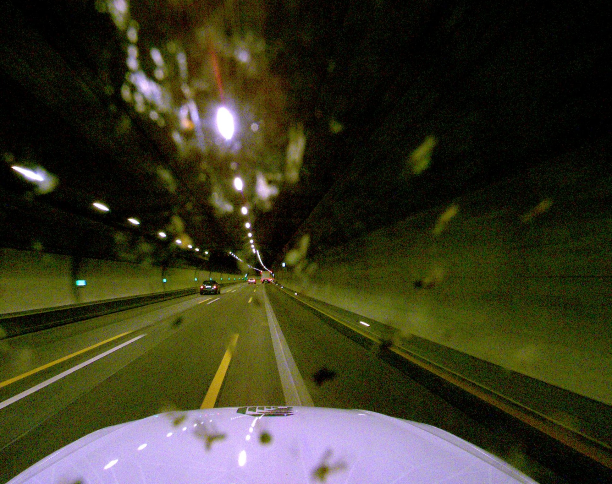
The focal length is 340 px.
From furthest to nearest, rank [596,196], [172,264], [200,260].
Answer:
1. [200,260]
2. [172,264]
3. [596,196]

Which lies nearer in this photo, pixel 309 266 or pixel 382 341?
pixel 382 341

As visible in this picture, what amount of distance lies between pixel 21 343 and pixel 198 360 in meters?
5.18

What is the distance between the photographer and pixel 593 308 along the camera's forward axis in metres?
4.60

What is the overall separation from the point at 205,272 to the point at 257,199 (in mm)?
60285

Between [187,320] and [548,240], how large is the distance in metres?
10.7

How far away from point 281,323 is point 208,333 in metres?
2.76

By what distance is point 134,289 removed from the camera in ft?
98.1

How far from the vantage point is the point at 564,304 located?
4.98m

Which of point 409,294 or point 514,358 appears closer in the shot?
point 514,358

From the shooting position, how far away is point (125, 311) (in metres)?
15.3

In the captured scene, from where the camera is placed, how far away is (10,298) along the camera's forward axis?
14109 millimetres

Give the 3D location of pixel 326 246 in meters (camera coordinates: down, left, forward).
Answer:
(0.30, -0.97, 20.09)

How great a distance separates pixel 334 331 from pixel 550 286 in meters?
5.56

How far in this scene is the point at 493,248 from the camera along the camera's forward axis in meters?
6.47

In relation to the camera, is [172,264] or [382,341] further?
[172,264]

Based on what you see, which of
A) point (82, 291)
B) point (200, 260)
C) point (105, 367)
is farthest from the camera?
point (200, 260)

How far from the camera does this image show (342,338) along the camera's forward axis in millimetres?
8528

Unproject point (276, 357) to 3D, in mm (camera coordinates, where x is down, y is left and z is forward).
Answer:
(2200, 596, 6434)

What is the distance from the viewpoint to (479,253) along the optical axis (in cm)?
689

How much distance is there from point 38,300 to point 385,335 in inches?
689

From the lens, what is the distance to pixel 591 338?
14.8 ft

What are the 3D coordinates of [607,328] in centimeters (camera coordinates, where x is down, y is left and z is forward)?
(100, -340, 438)
